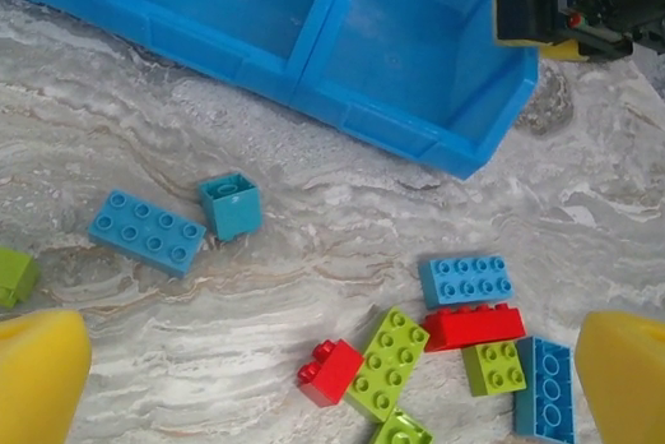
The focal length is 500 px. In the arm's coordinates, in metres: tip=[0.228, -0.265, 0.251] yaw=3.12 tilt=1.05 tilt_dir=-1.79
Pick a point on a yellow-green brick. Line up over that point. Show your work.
Yellow-green brick: at (3, 274)
Where the gripper would land: (194, 426)
Offset right in the image ≈ -0.111 m
Offset up in the image ≈ 0.065 m
Image right, in the arm's axes = (cos(yaw), sin(yaw)) = (cos(3.12), sin(3.12)) = (-1.000, 0.022)
Image up, in the arm's axes = (-sin(yaw), cos(yaw)) = (-0.022, -1.000)
Move = offset right × image right + offset up × image up = -0.111 × (-1.000, 0.022) + 0.065 × (-0.022, -1.000) = (0.110, -0.067) m
Goal = tip + move = (0.228, -0.265) + (0.110, -0.067) = (0.338, -0.332) m
Length of the move = √(0.110² + (-0.067)²) = 0.129 m
Lined up already (within 0.02 m)? 0.129 ≥ 0.02, so no
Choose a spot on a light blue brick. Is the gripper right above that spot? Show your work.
Light blue brick: at (156, 236)
Where the gripper would land: (194, 426)
Offset right in the image ≈ -0.039 m
Offset up in the image ≈ 0.099 m
Image right, in the arm's axes = (cos(yaw), sin(yaw)) = (cos(3.12), sin(3.12)) = (-1.000, 0.022)
Image up, in the arm's axes = (-sin(yaw), cos(yaw)) = (-0.022, -1.000)
Move = offset right × image right + offset up × image up = -0.039 × (-1.000, 0.022) + 0.099 × (-0.022, -1.000) = (0.037, -0.100) m
Goal = tip + move = (0.228, -0.265) + (0.037, -0.100) = (0.265, -0.365) m
Length of the move = √(0.037² + (-0.100)²) = 0.107 m
Lined up (within 0.02 m)? 0.107 ≥ 0.02, so no
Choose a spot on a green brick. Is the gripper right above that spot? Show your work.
Green brick: at (393, 351)
Where the gripper would land: (194, 426)
Offset right in the image ≈ 0.116 m
Offset up in the image ≈ 0.045 m
Image right, in the arm's axes = (cos(yaw), sin(yaw)) = (cos(3.12), sin(3.12)) = (-1.000, 0.022)
Image up, in the arm's axes = (-sin(yaw), cos(yaw)) = (-0.022, -1.000)
Move = offset right × image right + offset up × image up = 0.116 × (-1.000, 0.022) + 0.045 × (-0.022, -1.000) = (-0.117, -0.042) m
Goal = tip + move = (0.228, -0.265) + (-0.117, -0.042) = (0.111, -0.307) m
Length of the move = √((-0.117)² + (-0.042)²) = 0.124 m
Lined up (within 0.02 m)? 0.124 ≥ 0.02, so no
